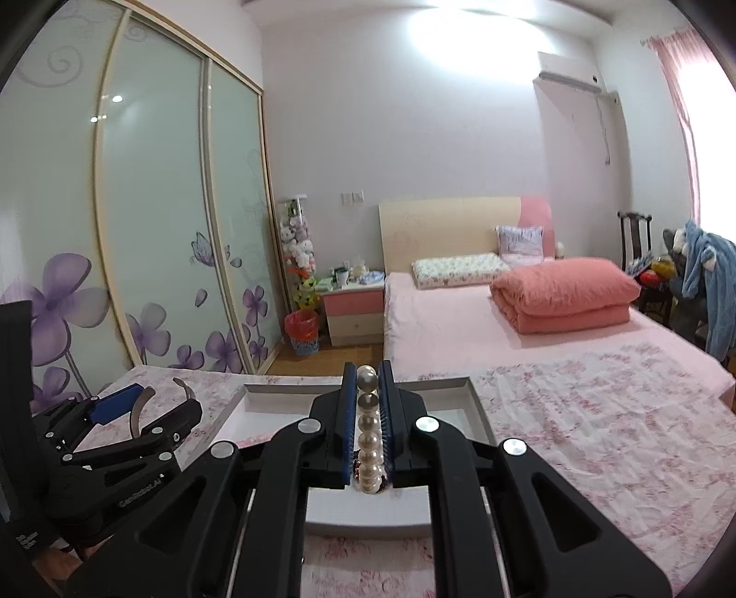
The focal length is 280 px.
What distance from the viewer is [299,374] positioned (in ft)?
6.023

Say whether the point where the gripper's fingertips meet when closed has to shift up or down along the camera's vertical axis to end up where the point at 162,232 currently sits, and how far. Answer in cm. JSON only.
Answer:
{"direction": "up", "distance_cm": 34.2}

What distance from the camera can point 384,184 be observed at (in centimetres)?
211.8

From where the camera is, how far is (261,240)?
202.8 cm

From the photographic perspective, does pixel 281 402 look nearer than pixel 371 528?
No

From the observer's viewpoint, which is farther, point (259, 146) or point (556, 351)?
point (259, 146)

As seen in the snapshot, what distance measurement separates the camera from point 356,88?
1.887 metres

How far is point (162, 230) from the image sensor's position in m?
1.027

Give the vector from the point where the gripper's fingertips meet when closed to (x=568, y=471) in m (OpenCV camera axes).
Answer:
(0.206, 0.141, 0.066)

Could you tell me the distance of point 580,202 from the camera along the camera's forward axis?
6.442ft

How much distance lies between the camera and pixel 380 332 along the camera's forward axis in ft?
6.828

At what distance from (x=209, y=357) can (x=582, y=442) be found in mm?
1568

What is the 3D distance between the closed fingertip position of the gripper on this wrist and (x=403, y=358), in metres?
0.975

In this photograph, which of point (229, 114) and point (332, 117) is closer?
point (229, 114)

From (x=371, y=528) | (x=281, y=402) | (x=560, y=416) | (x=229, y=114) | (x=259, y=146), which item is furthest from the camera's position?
(x=259, y=146)

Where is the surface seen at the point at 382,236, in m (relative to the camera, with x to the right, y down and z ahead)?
(0.112, -0.479, 2.166)

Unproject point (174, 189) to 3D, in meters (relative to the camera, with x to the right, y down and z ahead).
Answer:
(-0.954, -0.537, 1.086)

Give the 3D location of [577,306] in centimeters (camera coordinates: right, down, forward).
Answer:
(88.6, 3.2, 96.3)

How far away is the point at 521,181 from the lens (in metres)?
1.991

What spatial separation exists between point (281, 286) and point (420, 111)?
1.871m

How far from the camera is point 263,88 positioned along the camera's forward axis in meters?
1.907

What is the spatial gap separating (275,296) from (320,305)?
0.385 meters

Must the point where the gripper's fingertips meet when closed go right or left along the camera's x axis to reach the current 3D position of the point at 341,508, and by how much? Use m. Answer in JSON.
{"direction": "left", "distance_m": 0.026}

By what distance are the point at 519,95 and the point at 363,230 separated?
191.7 centimetres

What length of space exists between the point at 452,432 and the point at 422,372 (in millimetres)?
942

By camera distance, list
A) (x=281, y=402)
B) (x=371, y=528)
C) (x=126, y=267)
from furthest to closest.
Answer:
(x=126, y=267)
(x=281, y=402)
(x=371, y=528)

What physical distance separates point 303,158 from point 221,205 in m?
0.920
